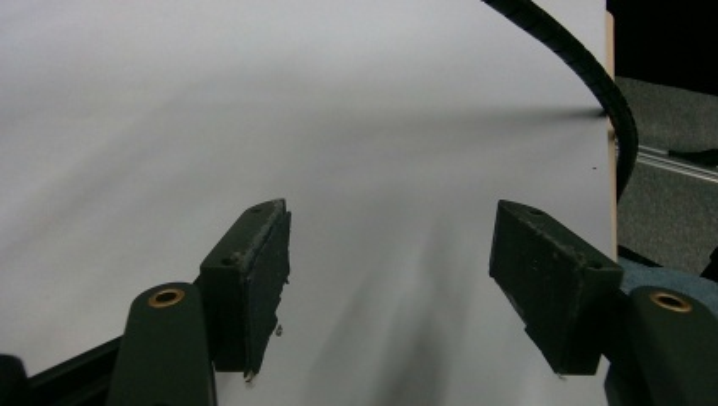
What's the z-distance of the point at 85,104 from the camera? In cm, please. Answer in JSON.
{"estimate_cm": 22.3}
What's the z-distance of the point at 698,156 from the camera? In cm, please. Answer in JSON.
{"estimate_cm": 113.5}
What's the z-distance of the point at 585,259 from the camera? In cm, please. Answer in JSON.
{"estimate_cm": 7.0}
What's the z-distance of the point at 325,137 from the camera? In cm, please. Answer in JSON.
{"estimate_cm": 20.5}
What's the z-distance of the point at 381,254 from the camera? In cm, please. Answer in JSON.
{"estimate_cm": 15.7}
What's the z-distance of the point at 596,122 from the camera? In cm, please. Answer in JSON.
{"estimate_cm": 21.6}
